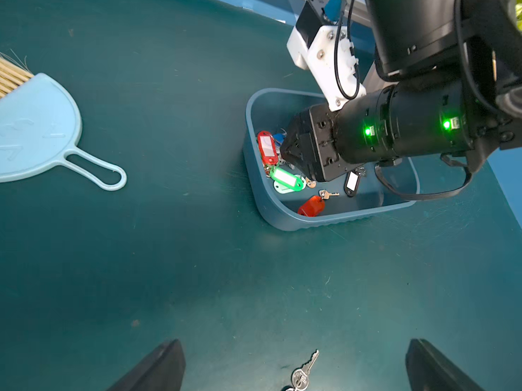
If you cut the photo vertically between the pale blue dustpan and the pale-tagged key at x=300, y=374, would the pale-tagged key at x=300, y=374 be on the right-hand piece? yes
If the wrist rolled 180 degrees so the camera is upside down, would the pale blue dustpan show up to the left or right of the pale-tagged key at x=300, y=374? right
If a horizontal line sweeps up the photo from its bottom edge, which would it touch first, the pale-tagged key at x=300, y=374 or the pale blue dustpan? the pale-tagged key
